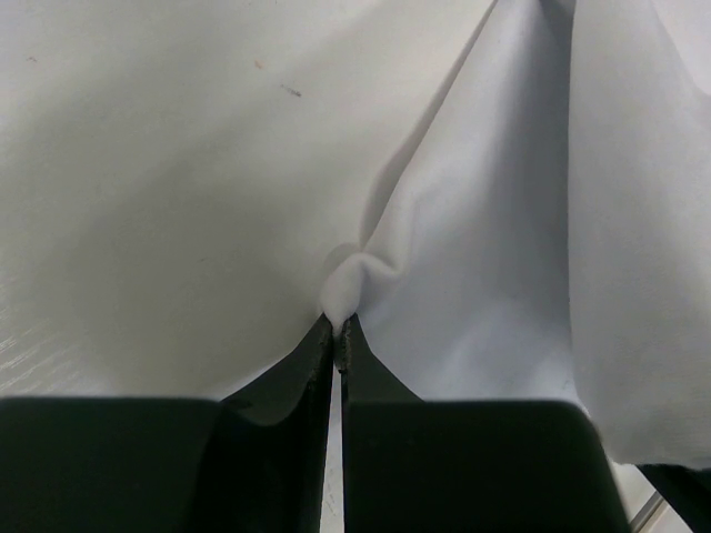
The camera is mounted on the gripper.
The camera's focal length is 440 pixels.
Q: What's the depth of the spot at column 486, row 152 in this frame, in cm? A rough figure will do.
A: 15 cm.
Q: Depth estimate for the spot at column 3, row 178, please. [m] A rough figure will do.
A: 0.10 m.
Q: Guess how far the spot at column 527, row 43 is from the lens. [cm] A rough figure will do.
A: 15 cm.
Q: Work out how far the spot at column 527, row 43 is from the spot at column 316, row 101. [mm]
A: 80 mm.
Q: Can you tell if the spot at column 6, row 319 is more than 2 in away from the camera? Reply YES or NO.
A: YES.
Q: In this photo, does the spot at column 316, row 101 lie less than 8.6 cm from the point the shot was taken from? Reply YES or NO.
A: NO.
